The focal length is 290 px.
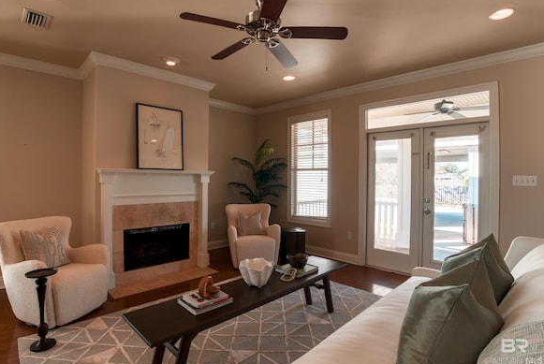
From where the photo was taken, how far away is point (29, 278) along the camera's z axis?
2275 millimetres

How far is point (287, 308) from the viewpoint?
295 cm

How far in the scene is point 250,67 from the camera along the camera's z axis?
12.4 ft

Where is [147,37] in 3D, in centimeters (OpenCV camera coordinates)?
(-129, -149, 297)

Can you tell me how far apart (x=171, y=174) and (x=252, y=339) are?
8.07ft

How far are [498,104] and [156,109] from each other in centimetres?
418

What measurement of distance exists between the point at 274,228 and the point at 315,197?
3.84 ft

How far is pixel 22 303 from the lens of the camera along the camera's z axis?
96.2 inches

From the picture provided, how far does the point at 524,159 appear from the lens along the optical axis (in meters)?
3.30

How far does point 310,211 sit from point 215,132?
2.30m

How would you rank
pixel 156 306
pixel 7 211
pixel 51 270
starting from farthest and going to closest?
pixel 7 211 > pixel 51 270 > pixel 156 306

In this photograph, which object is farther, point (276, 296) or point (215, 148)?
point (215, 148)

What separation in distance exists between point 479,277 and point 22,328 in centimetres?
336

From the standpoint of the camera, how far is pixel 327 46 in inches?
125

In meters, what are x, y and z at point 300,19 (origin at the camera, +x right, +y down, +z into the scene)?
(0.25, -1.48, 2.63)

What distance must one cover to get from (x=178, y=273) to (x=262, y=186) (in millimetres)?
2426

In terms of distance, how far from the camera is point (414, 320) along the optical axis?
1082 millimetres

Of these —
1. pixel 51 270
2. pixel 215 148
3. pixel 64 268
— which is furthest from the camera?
pixel 215 148

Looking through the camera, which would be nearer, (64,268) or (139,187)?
(64,268)

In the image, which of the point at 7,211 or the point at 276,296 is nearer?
the point at 276,296

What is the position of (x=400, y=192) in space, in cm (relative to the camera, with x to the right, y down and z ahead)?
(183, 15, 423)

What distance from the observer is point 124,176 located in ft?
11.7

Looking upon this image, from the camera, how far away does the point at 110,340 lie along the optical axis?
7.58 ft
